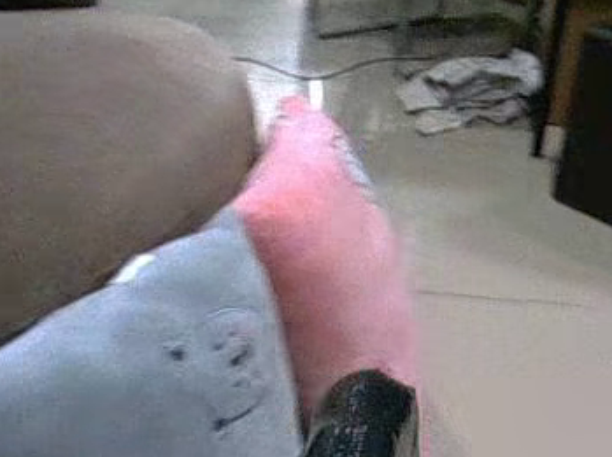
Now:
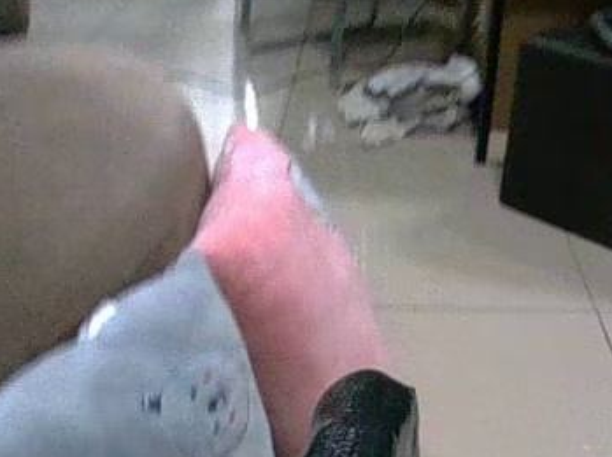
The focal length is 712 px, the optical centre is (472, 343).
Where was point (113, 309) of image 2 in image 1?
[147, 260]
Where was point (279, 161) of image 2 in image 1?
[326, 132]
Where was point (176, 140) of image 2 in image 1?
[226, 104]
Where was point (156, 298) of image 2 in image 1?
[189, 251]
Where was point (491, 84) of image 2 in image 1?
[552, 78]
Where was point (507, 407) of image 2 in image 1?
[543, 399]
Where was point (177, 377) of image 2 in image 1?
[204, 330]
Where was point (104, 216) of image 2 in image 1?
[148, 172]
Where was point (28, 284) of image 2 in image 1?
[68, 231]
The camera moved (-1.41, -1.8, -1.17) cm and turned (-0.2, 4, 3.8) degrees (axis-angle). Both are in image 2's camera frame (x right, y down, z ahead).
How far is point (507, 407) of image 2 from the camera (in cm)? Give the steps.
In image 1: (543, 399)
Lens distortion: small
Corrected for the turn = (543, 399) rotated by (0.2, -4, -3.8) degrees = (497, 393)
Parallax in y = 393 - 407 = -14 px
Pixels from centre = 393 - 343 = 50 px
Depth = (focal length × move down - pixels from centre × move ahead) / parallax = (712 × (-1.8) - 50 × (-1.17)) / (-14) = (-1281.6 - (-58.5)) / (-14) = -1223.1 / (-14) = 87.4 cm
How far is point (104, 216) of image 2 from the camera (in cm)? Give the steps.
In image 1: (148, 172)
Lens distortion: small
Corrected for the turn = (148, 172) rotated by (0.2, -4, -3.8) degrees = (74, 188)
Parallax in x = 74 - 104 = -30 px
Pixels from centre = 74 - 472 = -398 px
Depth = (focal length × move right - pixels from centre × move ahead) / parallax = (712 × (-1.41) - (-398) × (-1.17)) / (-30) = (-1003.92 - 465.66) / (-30) = -1469.58 / (-30) = 49.0 cm
